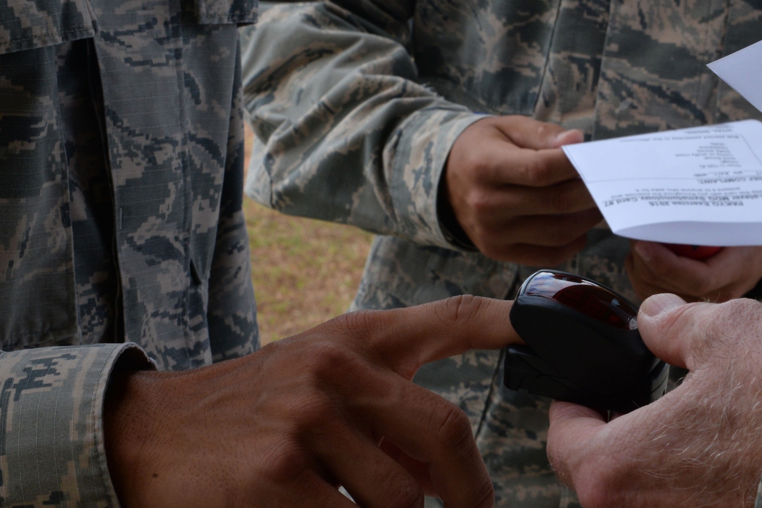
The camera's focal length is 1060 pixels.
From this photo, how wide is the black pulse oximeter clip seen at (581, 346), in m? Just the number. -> 0.04
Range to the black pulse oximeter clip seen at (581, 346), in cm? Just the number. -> 39
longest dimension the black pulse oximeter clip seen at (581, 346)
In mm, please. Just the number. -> 63
